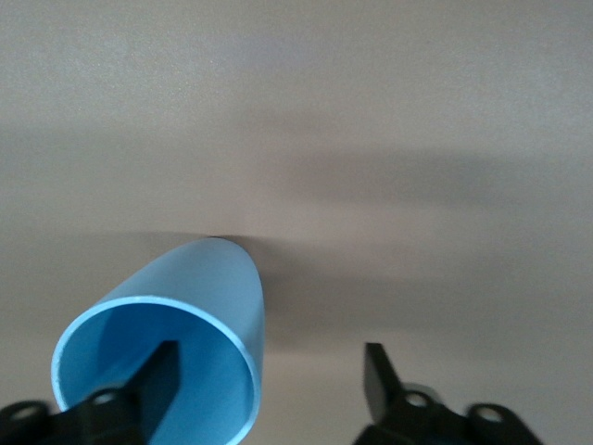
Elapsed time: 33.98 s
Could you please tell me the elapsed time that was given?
The elapsed time given is 33.98 s.

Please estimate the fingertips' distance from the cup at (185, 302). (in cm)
5.8

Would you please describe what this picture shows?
A light blue cup with its open end facing the camera is on a plain grey surface, with two black gripper fingers at the bottom of the view, one of them reaching in front of the cup's opening.

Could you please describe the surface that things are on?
It is a plain, smooth, greyish surface with soft shadows across it.

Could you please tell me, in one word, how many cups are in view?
One

